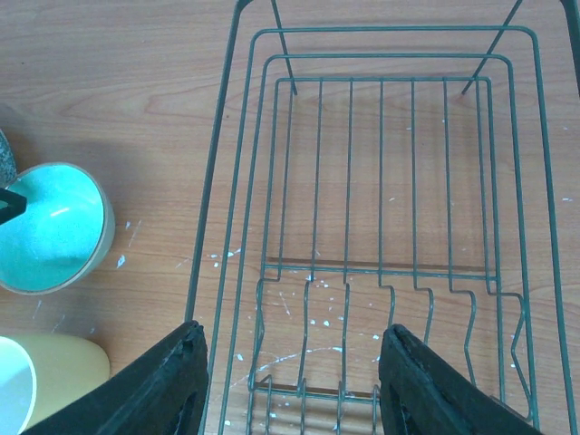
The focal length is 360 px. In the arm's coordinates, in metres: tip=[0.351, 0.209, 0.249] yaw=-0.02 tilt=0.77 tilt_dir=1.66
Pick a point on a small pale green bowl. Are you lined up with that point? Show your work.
Small pale green bowl: pixel (51, 245)
Where the gripper would land if it went straight down: (324, 324)
Gap right in the picture ≈ -0.271 m
Gap up in the picture ≈ 0.076 m
Picture right, in the arm's axes = (cos(yaw), sin(yaw)) = (cos(-0.02), sin(-0.02)) = (1.000, -0.020)
Picture up, in the arm's axes = (-sin(yaw), cos(yaw)) = (0.020, 1.000)
Move = gap right × picture right + gap up × picture up = -0.271 × (1.000, -0.020) + 0.076 × (0.020, 1.000) = (-0.269, 0.081) m
Target = tip + move = (0.351, 0.209) + (-0.269, 0.081) = (0.082, 0.290) m
Length of the move = √((-0.269)² + 0.081²) = 0.281 m
Lined up (within 0.02 m)? 0.281 ≥ 0.02, so no
